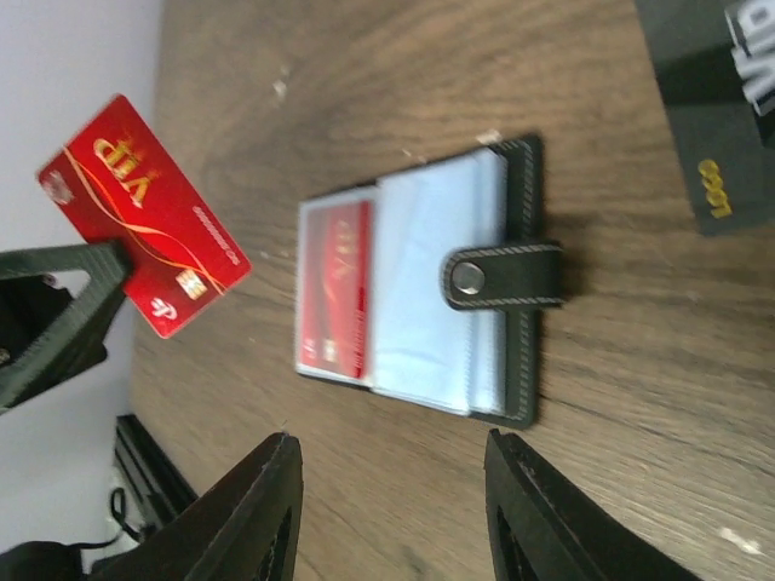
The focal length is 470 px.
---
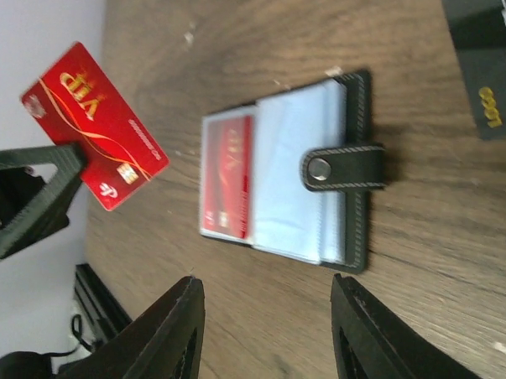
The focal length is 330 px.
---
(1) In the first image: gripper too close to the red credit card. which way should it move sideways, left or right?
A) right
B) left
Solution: A) right
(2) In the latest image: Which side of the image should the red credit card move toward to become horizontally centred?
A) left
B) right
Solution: B) right
